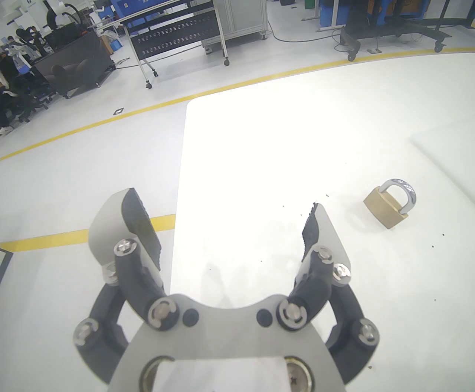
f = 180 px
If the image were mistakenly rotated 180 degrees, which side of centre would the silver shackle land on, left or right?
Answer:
left
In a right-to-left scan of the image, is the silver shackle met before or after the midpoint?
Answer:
before
